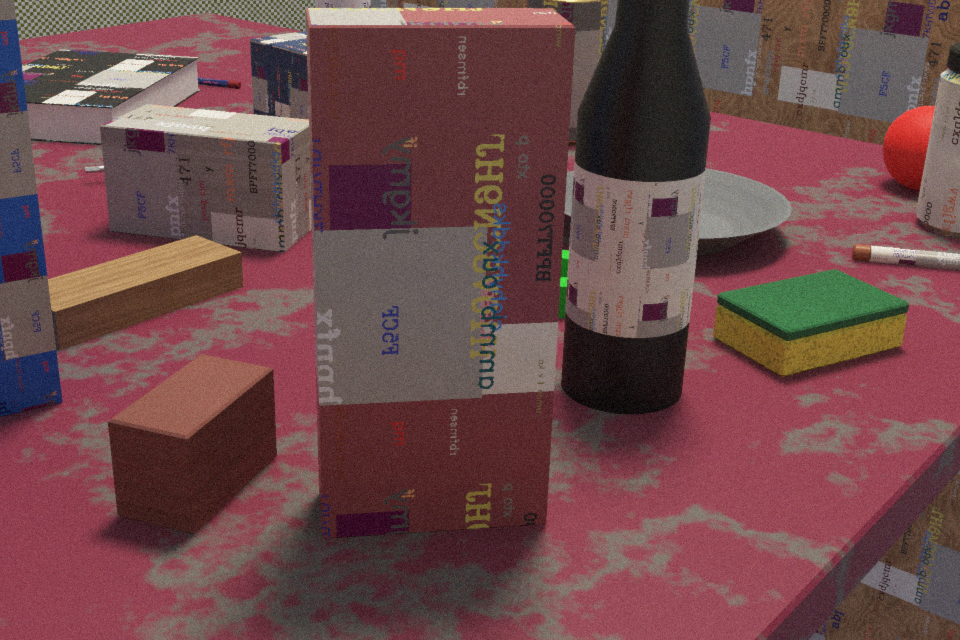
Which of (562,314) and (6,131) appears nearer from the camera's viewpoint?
(6,131)

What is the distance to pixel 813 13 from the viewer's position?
1.259 meters

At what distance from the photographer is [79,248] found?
766mm

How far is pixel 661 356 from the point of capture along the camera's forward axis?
0.575 m

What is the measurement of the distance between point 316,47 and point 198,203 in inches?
15.27

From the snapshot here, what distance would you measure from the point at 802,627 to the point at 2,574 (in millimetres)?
300

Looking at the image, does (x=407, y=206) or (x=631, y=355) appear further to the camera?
(x=631, y=355)

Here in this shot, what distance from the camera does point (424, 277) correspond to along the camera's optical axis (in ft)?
1.451

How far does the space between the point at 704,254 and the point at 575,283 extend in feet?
0.771

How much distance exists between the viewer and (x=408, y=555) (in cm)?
47.2

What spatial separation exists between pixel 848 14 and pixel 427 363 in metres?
0.930

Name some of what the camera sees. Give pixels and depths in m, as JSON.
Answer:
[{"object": "book", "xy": [100, 90], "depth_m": 1.017}, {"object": "box", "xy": [436, 262], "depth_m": 0.441}]

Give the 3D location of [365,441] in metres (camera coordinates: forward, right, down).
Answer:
(0.465, -0.043, 0.046)

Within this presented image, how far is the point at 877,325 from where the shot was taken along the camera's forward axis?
0.645 m

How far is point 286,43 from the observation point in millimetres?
1016

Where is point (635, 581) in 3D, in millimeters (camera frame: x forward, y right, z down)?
(461, 58, 98)

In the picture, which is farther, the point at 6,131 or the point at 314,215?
the point at 6,131

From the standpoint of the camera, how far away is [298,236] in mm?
788
